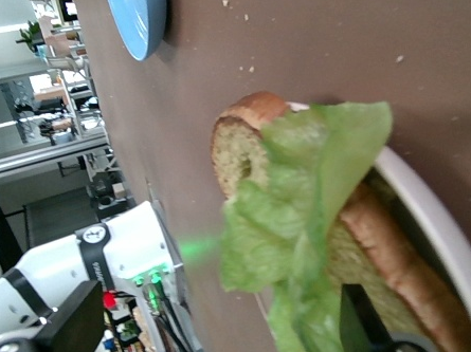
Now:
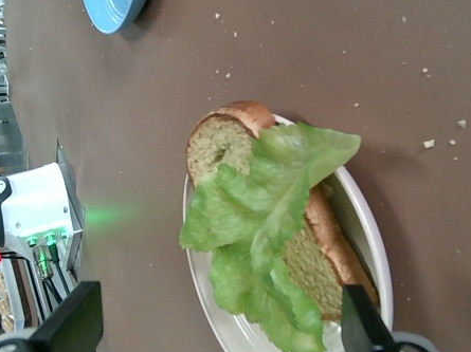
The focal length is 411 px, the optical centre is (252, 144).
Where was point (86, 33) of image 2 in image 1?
[137, 67]
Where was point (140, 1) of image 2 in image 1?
[158, 16]
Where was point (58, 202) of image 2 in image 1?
[154, 239]
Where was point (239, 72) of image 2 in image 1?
[261, 61]
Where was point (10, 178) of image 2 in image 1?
[107, 223]
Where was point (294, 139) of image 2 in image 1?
[311, 129]
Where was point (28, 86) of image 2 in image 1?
[118, 132]
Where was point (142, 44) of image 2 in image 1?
[176, 62]
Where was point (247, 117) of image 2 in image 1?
[251, 114]
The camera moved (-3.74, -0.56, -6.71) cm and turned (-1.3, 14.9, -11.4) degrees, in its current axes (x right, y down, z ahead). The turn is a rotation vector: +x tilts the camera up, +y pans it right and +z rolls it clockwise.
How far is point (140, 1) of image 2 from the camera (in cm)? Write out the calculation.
Match in image 1: (158, 16)
Lens distortion: small
Corrected for the turn = (158, 16) rotated by (1.3, -14.9, 11.4) degrees = (67, -36)
Disparity in x = 67 - 140 = -73 px
Pixels from centre = 67 - 252 = -185 px
Depth = (focal length * move right - pixels from centre * move ahead) / disparity = (411 * (-3.74) - (-185) * (-6.71)) / (-73) = (-1537.14 - 1241.35) / (-73) = -2778.49 / (-73) = 38.1 cm
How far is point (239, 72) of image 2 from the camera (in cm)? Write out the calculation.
Match in image 1: (261, 61)
Lens distortion: small
Corrected for the turn = (261, 61) rotated by (1.3, -14.9, 11.4) degrees = (171, 42)
Disparity in x = 171 - 239 = -68 px
Pixels from centre = 171 - 252 = -81 px
Depth = (focal length * move right - pixels from centre * move ahead) / disparity = (411 * (-3.74) - (-81) * (-6.71)) / (-68) = (-1537.14 - 543.51) / (-68) = -2080.65 / (-68) = 30.6 cm
